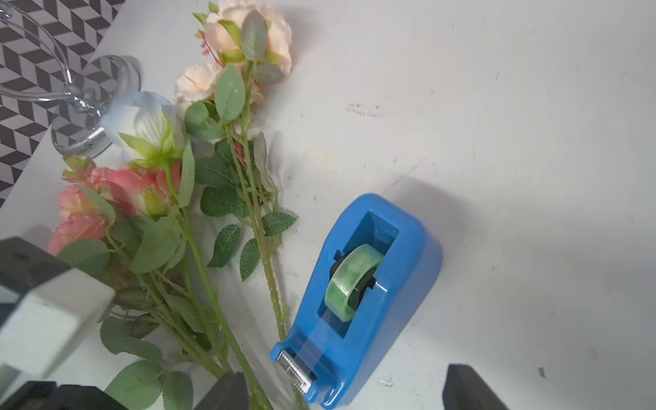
**Question:** Measure the straight-line distance from the surface at (38, 131) to the surface at (87, 18). Report lengths in millimetres. Return JSON.
**Answer:** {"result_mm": 186}

**Question:** From this vantage point, how far off is the surface at (19, 85)? Report lengths in millimetres. Return JSON.
**Answer:** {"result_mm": 436}

**Question:** Does the surface at (165, 234) fall at a range of less than 200 mm from the camera? Return JSON.
**Answer:** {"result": false}

**Question:** At what distance from the camera does the surface at (87, 18) appear? Report lengths in millimetres. Return JSON.
**Answer:** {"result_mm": 490}

**Question:** closest to cam between the surface at (112, 45) and the surface at (34, 347)? Return JSON.
**Answer:** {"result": "surface at (34, 347)"}

**Question:** How far does the surface at (38, 131) lie from the point of view of this shot? Report lengths in millimetres. Return JSON.
**Answer:** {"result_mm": 470}

